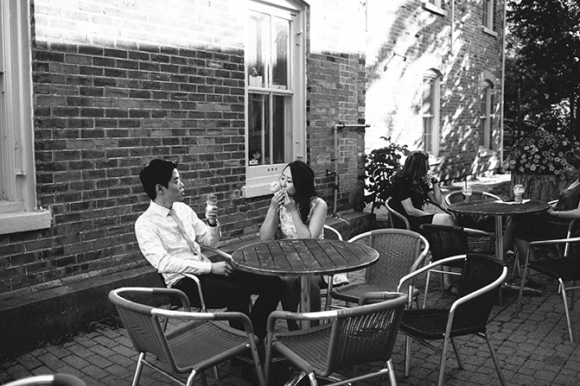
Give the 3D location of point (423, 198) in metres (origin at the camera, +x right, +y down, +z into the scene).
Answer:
(1.50, 0.06, 6.68)

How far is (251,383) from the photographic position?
12.9 ft

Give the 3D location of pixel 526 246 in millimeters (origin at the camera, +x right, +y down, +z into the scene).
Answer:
(2425, 548, 6104)

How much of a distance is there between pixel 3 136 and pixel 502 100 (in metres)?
15.2

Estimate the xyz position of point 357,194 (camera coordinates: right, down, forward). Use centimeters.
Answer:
(99, 3, 880)

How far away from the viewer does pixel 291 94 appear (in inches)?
297

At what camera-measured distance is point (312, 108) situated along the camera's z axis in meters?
7.71

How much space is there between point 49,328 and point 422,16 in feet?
32.0

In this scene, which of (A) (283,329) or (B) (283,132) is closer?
(A) (283,329)

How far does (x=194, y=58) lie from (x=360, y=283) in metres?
2.78

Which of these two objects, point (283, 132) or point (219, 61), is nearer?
point (219, 61)

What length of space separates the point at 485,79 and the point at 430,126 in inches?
141

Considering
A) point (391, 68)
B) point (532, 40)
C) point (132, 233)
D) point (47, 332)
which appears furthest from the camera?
point (532, 40)

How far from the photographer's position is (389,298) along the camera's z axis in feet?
12.9

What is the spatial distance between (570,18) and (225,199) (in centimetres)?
1483

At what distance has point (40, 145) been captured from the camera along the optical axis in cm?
458

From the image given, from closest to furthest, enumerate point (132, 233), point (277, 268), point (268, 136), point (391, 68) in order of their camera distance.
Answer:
1. point (277, 268)
2. point (132, 233)
3. point (268, 136)
4. point (391, 68)

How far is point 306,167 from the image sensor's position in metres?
4.51

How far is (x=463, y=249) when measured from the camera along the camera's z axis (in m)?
5.07

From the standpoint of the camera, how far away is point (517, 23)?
733 inches

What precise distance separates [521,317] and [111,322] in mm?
3547

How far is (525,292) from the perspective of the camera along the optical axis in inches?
235

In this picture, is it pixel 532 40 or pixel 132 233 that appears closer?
pixel 132 233
